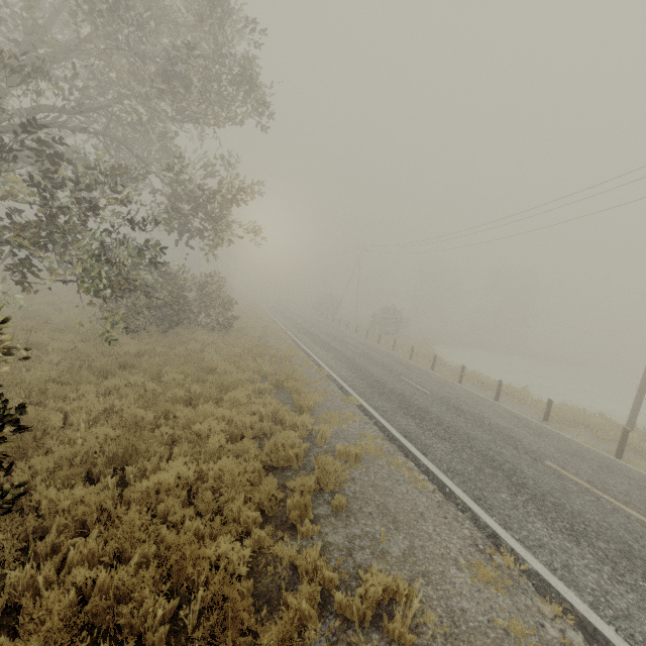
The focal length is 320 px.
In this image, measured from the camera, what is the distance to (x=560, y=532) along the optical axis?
224 inches

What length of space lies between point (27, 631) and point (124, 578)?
831mm

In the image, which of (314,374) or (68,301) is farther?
(68,301)

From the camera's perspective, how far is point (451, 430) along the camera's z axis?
31.7 feet

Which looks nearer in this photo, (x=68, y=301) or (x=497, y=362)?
(x=68, y=301)

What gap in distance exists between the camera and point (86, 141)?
15359mm

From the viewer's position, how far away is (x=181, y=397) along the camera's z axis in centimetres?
827

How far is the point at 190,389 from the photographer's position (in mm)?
9195

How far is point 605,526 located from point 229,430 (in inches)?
302

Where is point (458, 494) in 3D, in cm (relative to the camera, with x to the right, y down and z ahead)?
(271, 342, 645)

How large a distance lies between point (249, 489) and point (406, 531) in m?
2.79

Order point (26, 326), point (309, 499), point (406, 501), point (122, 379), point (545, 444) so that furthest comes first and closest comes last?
point (26, 326) > point (545, 444) > point (122, 379) > point (406, 501) > point (309, 499)

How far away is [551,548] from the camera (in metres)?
5.26

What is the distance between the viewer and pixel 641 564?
17.0 ft

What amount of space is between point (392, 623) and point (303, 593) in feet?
3.54

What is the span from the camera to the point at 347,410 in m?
10.5

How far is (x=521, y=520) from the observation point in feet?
19.3

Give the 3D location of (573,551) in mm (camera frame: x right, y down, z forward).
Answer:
(4083, 3722, 5258)

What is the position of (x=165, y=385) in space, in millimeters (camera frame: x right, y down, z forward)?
(-4535, 1782, 9273)

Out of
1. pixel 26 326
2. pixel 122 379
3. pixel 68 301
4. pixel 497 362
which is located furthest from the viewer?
pixel 497 362

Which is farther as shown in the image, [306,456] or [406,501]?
[306,456]

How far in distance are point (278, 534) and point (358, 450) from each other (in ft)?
9.22
